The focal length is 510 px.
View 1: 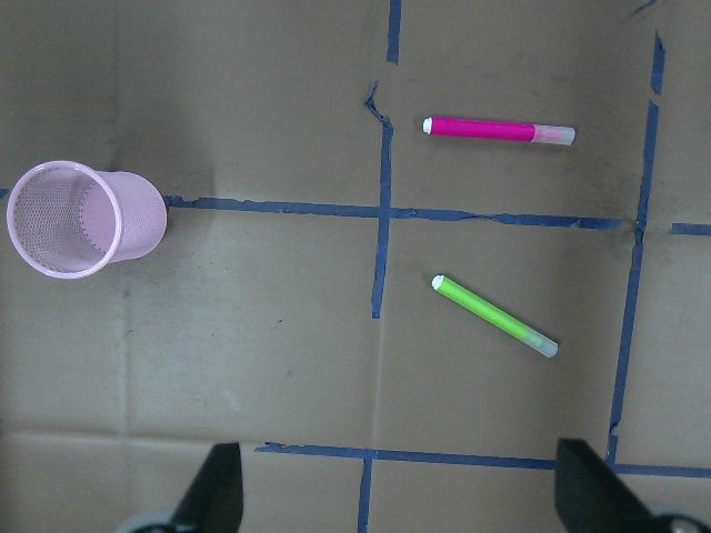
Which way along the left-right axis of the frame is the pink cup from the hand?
left
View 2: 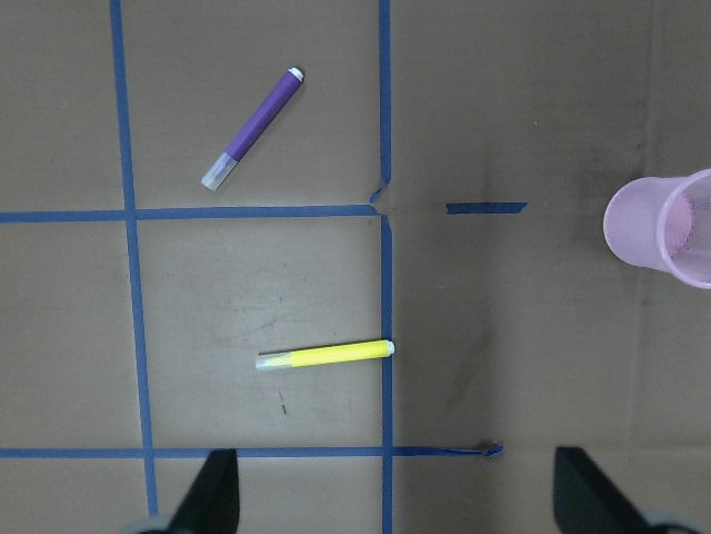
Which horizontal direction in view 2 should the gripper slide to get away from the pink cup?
left
